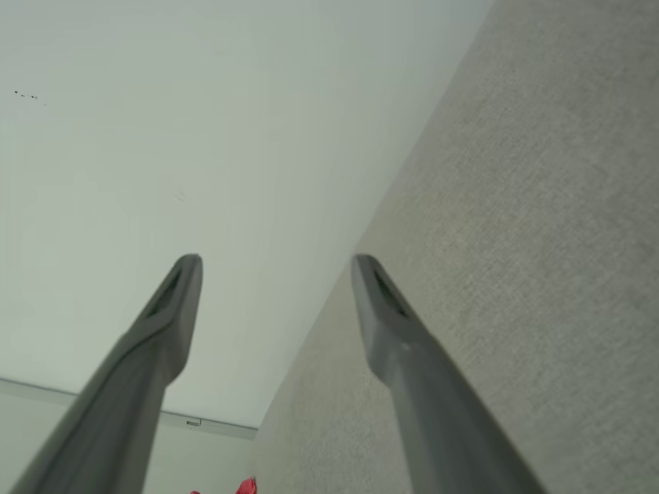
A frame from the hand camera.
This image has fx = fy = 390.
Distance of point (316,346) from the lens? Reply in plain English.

Measured from the camera, point (316,346) is 49.4cm away.

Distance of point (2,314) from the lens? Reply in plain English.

Measured from the camera, point (2,314) is 74.1cm away.

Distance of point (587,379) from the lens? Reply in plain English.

Measured from the camera, point (587,379) is 17.3cm away.

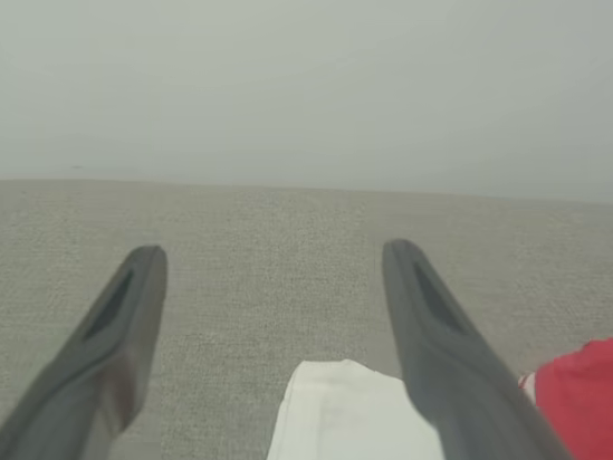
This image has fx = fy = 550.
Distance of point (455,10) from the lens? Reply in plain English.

Measured from the camera, point (455,10) is 54.5cm away.

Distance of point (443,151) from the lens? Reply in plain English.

Measured from the camera, point (443,151) is 62.0cm away.

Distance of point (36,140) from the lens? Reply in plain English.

Measured from the camera, point (36,140) is 61.6cm away.

